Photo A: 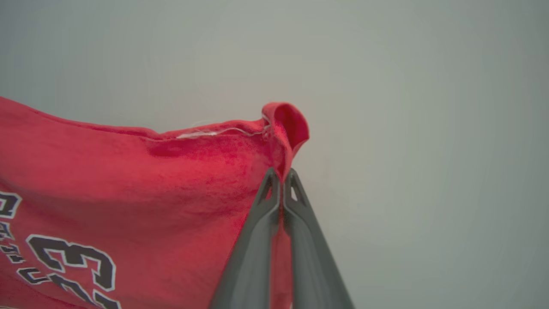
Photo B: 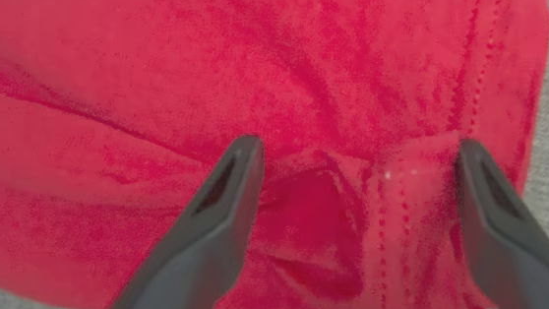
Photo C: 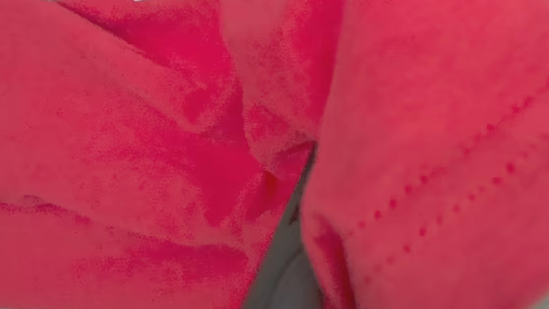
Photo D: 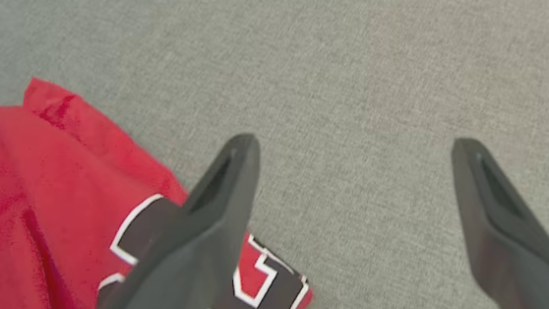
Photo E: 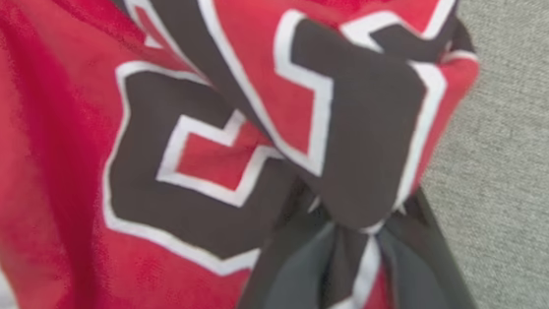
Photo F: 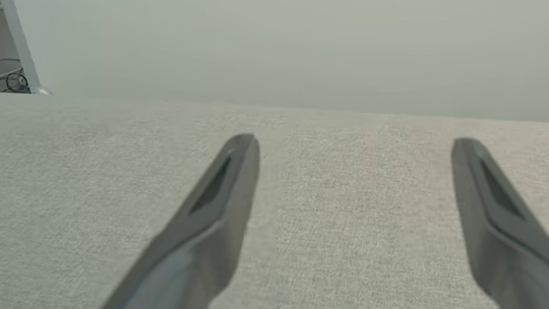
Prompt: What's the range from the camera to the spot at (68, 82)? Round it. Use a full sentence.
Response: The camera's distance to the spot at (68, 82) comes out to 91 cm.

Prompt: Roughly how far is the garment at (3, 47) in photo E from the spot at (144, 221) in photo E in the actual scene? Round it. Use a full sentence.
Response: The distance separating the garment at (3, 47) in photo E and the spot at (144, 221) in photo E is roughly 6 cm.

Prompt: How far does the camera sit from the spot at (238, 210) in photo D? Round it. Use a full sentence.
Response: The image puts the spot at (238, 210) in photo D at a depth of 9 cm.

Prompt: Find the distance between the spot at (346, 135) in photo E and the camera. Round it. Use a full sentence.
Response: Relative to the camera, the spot at (346, 135) in photo E sits at a depth of 7 cm.

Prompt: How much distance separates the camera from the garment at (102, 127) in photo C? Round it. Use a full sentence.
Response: Measured from the camera, the garment at (102, 127) in photo C is 17 cm away.

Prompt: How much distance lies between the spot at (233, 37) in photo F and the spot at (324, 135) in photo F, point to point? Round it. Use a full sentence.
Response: The distance of the spot at (233, 37) in photo F from the spot at (324, 135) in photo F is about 36 cm.

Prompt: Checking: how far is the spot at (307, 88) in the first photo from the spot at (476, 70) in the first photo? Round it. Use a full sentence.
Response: Measured in 3D, the distance from the spot at (307, 88) in the first photo to the spot at (476, 70) in the first photo is 19 cm.

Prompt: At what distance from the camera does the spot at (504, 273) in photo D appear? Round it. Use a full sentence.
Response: The spot at (504, 273) in photo D lies at roughly 8 cm from the camera.

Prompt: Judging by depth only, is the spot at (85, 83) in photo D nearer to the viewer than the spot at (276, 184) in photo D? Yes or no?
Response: no

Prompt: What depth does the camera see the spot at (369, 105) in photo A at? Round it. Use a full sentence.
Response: From where the picture was taken, the spot at (369, 105) in photo A is about 27 cm away.

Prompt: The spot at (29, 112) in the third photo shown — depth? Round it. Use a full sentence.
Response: The spot at (29, 112) in the third photo shown sits 18 cm from the camera.

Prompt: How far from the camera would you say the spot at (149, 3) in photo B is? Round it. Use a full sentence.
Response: The distance between the lens and the spot at (149, 3) in photo B is 15 cm.

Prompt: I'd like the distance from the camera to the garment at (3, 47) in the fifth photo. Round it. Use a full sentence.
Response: The image puts the garment at (3, 47) in the fifth photo at a depth of 12 cm.

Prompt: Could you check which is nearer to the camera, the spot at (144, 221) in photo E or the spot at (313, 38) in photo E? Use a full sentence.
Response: Of the spot at (144, 221) in photo E and the spot at (313, 38) in photo E, the one in front from the camera's view is the spot at (313, 38) in photo E.

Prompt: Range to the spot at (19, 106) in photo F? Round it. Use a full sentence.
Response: The depth of the spot at (19, 106) in photo F is 57 cm.

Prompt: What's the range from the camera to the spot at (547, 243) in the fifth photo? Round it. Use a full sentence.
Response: The camera's distance to the spot at (547, 243) in the fifth photo comes out to 14 cm.

